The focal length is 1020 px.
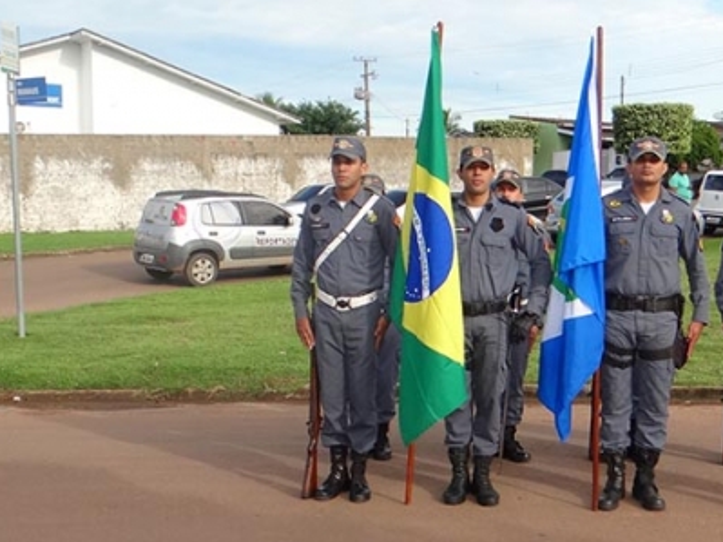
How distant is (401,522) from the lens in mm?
5415

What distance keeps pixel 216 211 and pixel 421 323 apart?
12.3 meters

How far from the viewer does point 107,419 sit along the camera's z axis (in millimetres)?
7862

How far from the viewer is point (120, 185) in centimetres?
3003

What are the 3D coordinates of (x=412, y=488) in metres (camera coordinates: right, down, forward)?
(0.30, 1.28, 5.97)

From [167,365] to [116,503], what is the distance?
12.5 feet

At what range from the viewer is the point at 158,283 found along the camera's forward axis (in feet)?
57.0

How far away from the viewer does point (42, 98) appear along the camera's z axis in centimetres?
1117

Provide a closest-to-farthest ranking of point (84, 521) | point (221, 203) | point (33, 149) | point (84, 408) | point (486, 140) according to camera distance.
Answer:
point (84, 521), point (84, 408), point (221, 203), point (33, 149), point (486, 140)

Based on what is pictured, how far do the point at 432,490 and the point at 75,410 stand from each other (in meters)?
3.55

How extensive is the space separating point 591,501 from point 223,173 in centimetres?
2643

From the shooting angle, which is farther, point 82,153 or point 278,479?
point 82,153

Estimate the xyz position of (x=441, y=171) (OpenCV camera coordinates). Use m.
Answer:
(0.45, -0.56, 5.72)

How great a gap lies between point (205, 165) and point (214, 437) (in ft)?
79.7

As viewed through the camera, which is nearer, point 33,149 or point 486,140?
point 33,149

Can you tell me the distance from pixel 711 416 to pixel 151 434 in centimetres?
429

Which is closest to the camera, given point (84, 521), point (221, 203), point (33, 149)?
point (84, 521)

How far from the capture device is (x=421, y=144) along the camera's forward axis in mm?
5725

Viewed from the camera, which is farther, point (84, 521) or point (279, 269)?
point (279, 269)

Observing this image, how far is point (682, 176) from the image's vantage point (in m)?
20.1

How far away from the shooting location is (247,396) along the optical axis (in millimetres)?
8633

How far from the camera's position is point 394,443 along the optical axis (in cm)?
721

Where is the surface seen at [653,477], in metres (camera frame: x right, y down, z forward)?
(1.67, 1.18, 5.81)
